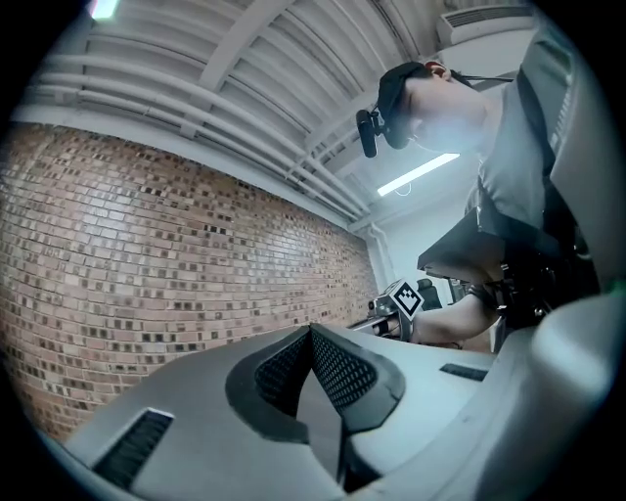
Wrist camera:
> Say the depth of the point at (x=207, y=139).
~1.14 m
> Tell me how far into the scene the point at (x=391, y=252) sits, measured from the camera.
~3.01 m
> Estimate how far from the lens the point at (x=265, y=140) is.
~1.39 m
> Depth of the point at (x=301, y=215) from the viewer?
~1.97 m
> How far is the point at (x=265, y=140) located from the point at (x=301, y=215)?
~1.03 m
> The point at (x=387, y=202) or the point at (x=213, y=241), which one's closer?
the point at (x=213, y=241)
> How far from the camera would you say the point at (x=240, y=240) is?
~1.16 m
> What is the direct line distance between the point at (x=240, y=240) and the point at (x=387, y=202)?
~2.80 m
